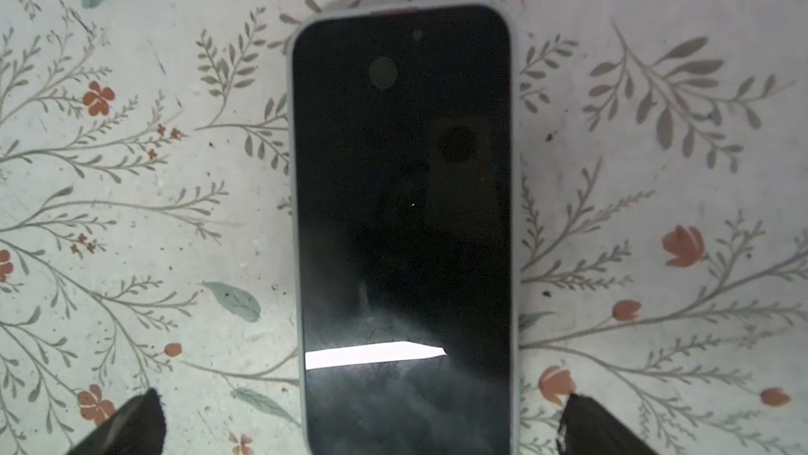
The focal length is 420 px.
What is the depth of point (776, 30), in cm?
11.9
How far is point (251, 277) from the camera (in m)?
0.161
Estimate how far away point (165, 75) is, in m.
0.162
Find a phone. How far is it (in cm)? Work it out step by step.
Position in the image: (404, 169)
Edge pixels: (296, 248), (514, 245)
Apparent span = sqrt((514 - 296)^2 + (248 - 245)^2) = 218 px
Physical span ≈ 7.1 cm
Distance from the camera = focal length * physical span / apparent span = 420 * 7.1 / 218 = 13.7 cm
